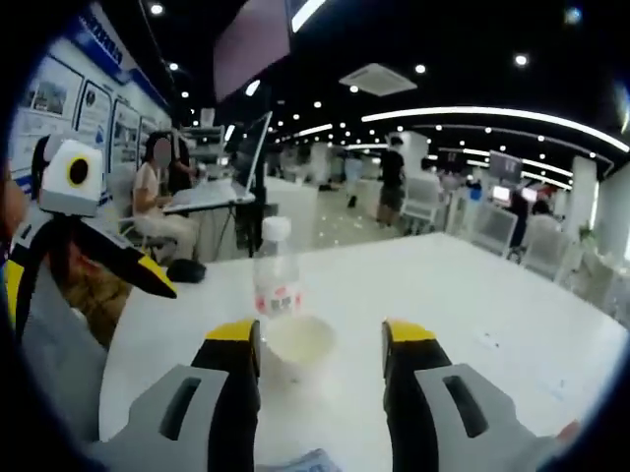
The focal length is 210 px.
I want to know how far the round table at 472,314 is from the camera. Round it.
13 inches.
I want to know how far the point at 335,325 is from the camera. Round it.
12 inches.
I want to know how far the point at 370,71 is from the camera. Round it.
90 inches.
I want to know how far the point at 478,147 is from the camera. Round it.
148 inches.
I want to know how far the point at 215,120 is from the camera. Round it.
146 inches.
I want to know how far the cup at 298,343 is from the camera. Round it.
7 inches.
